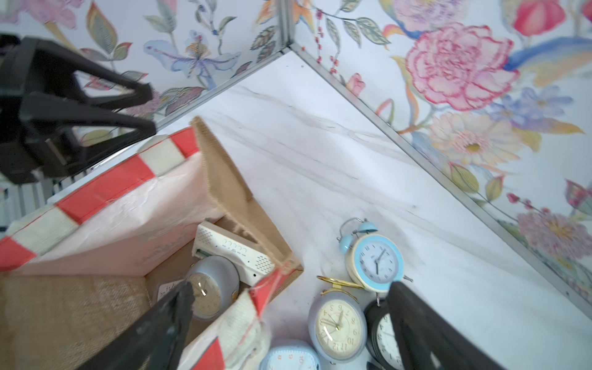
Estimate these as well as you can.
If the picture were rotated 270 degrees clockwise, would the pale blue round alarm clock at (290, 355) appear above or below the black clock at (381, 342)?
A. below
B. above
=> A
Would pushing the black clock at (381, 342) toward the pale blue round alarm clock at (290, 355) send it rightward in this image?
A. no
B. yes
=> A
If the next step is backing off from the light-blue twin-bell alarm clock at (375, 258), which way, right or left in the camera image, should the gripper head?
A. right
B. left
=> B
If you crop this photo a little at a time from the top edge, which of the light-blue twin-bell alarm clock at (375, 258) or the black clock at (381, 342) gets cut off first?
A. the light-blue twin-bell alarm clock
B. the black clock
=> A
